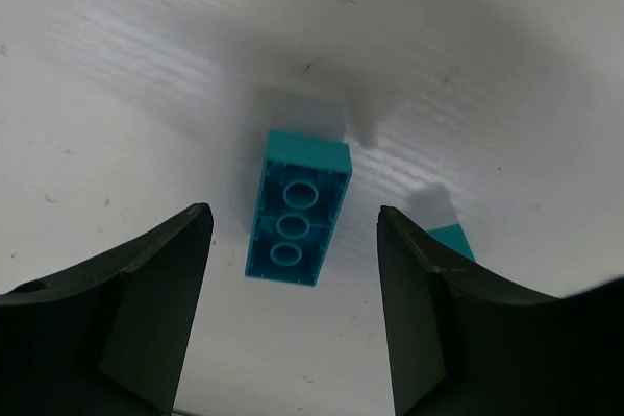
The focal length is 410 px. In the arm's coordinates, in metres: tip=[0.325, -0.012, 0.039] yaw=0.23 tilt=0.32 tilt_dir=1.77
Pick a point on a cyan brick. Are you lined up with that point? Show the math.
Cyan brick: at (298, 208)
Spot straight below the gripper: (287, 206)
Gap right in the picture ≈ 0.004 m
Gap up in the picture ≈ -0.001 m
Picture right, in the arm's axes = (cos(yaw), sin(yaw)) = (cos(0.23), sin(0.23)) = (0.974, 0.228)
Picture up, in the arm's axes = (-sin(yaw), cos(yaw)) = (-0.228, 0.974)
Move = gap right * picture right + gap up * picture up = 0.004 * (0.974, 0.228) + (-0.001) * (-0.228, 0.974) = (0.004, 0.000) m
Target = tip + move = (0.325, -0.012) + (0.004, 0.000) = (0.329, -0.012) m
Length of the move = sqrt(0.004^2 + 0.000^2) = 0.004 m
Lined up (within 0.02 m)? 0.004 < 0.02, so yes
